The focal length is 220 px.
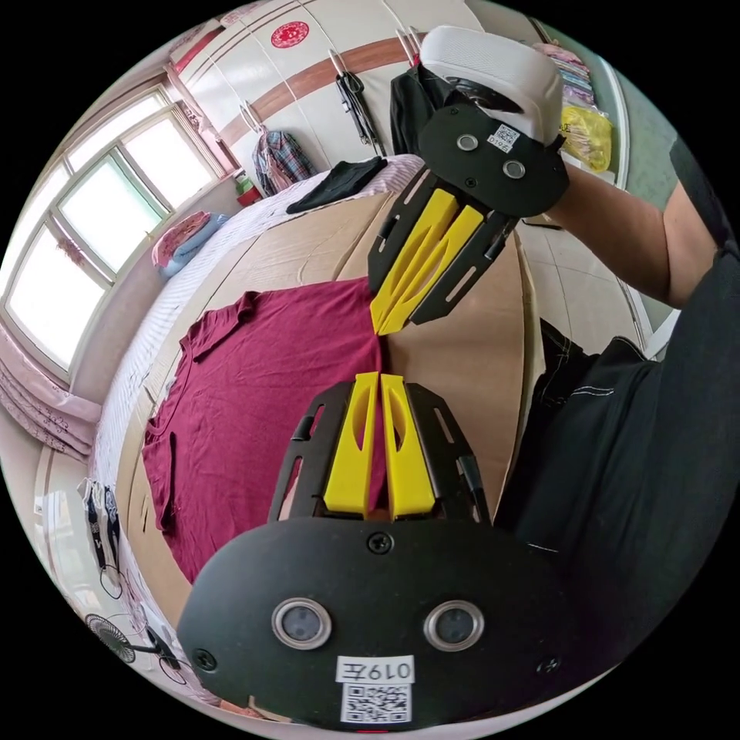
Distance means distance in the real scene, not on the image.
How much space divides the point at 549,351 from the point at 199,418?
64.6 centimetres

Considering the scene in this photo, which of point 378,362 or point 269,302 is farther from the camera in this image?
point 269,302

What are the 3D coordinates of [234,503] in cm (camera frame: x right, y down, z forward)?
(-21.2, 19.7, 25.4)

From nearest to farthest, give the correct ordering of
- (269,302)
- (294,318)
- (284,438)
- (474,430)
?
(474,430) → (284,438) → (294,318) → (269,302)

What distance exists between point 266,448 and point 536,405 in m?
0.39

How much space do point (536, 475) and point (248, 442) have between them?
1.293 feet

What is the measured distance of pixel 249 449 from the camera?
28.7 cm

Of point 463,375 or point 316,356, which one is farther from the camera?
point 316,356

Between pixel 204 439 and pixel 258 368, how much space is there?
0.18m

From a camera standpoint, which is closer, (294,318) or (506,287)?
(506,287)

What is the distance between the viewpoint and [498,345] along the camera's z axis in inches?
9.70

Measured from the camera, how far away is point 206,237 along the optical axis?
61.98 inches

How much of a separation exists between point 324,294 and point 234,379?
0.23 metres

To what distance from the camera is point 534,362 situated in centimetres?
22.4

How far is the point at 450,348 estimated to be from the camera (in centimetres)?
26.5

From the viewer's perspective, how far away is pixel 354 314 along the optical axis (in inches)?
12.78

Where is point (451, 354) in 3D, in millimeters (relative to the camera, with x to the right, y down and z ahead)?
(97, -25, 262)

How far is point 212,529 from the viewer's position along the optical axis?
0.805 feet

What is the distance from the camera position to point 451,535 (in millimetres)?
48

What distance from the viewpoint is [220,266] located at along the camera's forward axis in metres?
0.84

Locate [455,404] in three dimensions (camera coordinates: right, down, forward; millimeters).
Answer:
(93, 34, 236)

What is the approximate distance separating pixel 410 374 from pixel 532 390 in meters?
0.15

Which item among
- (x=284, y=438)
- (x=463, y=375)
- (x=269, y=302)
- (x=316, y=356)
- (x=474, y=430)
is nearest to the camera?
(x=474, y=430)
